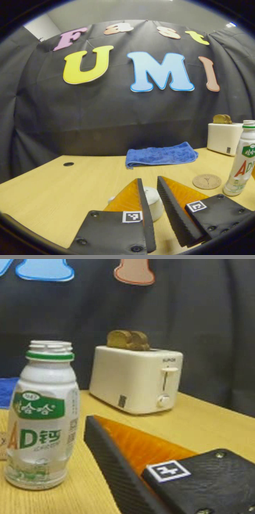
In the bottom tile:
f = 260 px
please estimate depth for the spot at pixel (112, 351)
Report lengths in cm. Approximately 56.1 cm
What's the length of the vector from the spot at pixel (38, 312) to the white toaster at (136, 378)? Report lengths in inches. Approximately 12.8 in
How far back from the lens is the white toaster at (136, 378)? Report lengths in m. Approximately 0.506 m
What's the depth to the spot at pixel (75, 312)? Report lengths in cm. Approximately 64.4 cm
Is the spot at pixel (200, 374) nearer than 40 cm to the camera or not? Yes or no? No
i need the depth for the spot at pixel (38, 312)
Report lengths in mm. Approximately 604 mm
